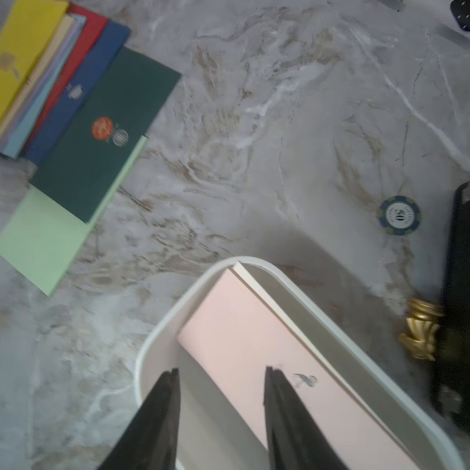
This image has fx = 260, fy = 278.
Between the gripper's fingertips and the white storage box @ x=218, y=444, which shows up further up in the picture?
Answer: In the picture, the gripper's fingertips appear further up.
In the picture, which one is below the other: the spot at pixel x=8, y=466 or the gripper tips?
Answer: In the picture, the spot at pixel x=8, y=466 is below the gripper tips.
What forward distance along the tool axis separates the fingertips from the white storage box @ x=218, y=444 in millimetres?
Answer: Roughly 87 mm ahead of the tips.
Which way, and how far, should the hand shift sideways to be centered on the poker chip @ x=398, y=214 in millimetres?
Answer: Roughly 184 mm right.
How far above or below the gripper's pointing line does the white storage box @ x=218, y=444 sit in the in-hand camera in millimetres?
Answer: Offset is 208 mm down.
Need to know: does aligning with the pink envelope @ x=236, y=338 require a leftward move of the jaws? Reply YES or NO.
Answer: NO.
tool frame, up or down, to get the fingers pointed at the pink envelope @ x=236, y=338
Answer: It's down in the gripper's frame.
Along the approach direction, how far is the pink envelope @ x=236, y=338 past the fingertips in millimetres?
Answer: 104 mm or so.
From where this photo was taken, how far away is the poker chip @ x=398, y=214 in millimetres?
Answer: 278 mm, roughly.
